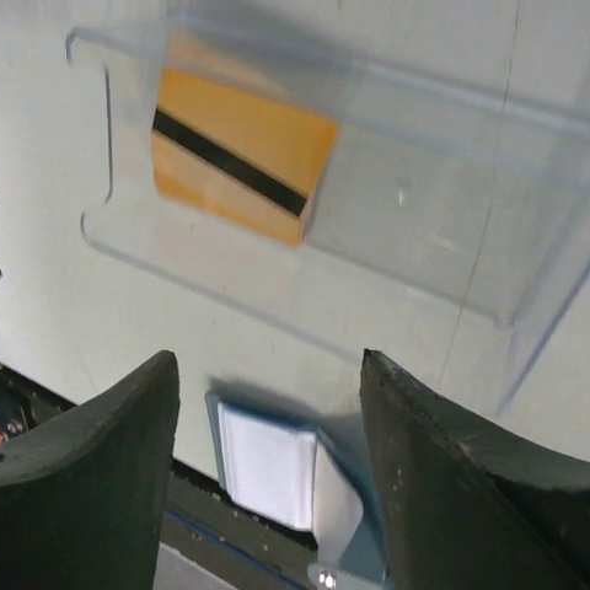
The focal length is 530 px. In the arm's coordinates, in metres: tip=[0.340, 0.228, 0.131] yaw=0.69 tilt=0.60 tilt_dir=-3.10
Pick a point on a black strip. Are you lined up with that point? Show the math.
Black strip: pixel (170, 128)
Where the gripper would land, going straight down: (394, 218)
Offset right in the image ≈ -0.106 m
Offset up in the image ≈ 0.032 m
Image right, in the arm's axes = (cos(yaw), sin(yaw)) = (cos(0.69), sin(0.69)) = (0.771, 0.637)
Image up, in the arm's axes = (-sin(yaw), cos(yaw)) = (-0.637, 0.771)
Move = offset right × image right + offset up × image up = -0.106 × (0.771, 0.637) + 0.032 × (-0.637, 0.771) = (-0.102, -0.043) m
Target = tip + move = (0.340, 0.228) + (-0.102, -0.043) = (0.238, 0.185) m
Distance to move = √((-0.102)² + (-0.043)²) = 0.111 m
Lined up (within 0.02 m)? 0.111 ≥ 0.02, so no
